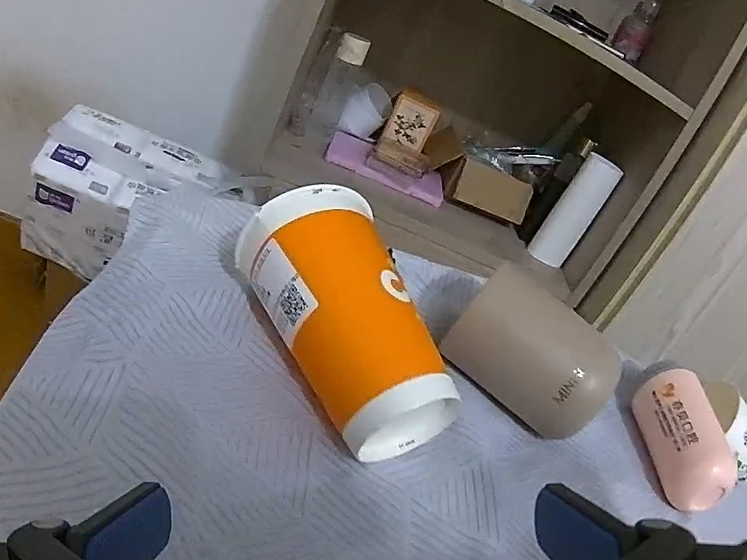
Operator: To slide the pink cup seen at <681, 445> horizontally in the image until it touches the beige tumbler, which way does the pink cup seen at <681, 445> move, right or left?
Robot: left
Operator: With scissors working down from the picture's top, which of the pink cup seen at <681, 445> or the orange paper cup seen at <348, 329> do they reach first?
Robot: the orange paper cup
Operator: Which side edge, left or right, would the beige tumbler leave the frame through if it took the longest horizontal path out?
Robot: left
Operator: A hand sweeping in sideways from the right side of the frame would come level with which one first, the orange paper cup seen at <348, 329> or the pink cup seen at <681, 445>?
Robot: the pink cup
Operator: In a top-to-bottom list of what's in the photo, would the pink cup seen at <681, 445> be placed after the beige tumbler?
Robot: yes
